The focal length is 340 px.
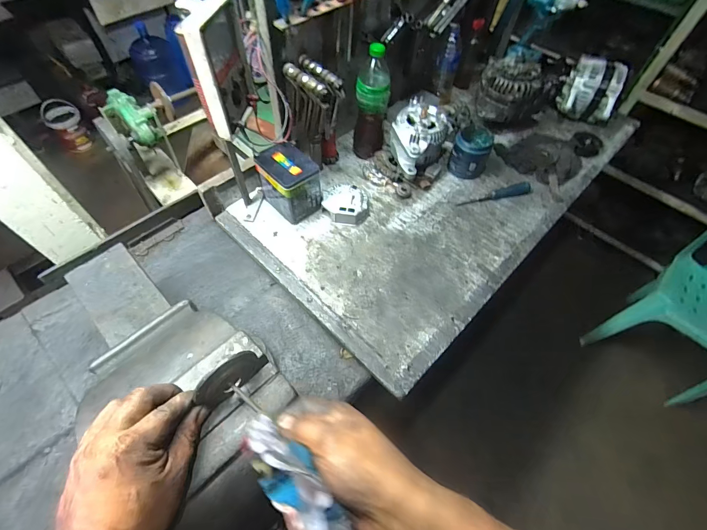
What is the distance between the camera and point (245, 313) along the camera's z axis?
71.6 centimetres

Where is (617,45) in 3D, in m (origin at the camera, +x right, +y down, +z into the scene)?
(1.170, -0.971, 1.521)

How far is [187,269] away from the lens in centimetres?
77.8

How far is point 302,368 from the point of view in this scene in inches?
25.88

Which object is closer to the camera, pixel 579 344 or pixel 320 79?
pixel 320 79

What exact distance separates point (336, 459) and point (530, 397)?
1638mm

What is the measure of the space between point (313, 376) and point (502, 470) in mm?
1314

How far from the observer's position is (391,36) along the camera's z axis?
0.801 m

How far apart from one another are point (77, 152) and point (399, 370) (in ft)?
8.508

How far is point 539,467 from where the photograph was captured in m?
1.498

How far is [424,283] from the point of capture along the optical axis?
2.402ft

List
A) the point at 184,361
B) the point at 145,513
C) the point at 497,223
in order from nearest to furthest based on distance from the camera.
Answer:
the point at 145,513 → the point at 184,361 → the point at 497,223

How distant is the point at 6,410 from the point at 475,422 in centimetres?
158.0

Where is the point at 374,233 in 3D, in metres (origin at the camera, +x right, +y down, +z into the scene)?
(0.049, -0.073, 0.800)

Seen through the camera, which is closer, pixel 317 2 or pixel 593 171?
pixel 317 2

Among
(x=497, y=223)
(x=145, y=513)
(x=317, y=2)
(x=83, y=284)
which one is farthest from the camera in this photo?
(x=497, y=223)

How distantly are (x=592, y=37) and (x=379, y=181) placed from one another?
1562 millimetres

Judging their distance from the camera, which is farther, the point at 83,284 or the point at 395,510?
the point at 83,284

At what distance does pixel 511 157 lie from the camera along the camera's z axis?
3.077ft

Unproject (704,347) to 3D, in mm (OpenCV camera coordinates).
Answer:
(1261, 295, 1234)

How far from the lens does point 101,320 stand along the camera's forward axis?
539 mm

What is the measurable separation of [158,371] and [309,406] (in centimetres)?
19.7

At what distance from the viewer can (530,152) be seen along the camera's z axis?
0.912 metres
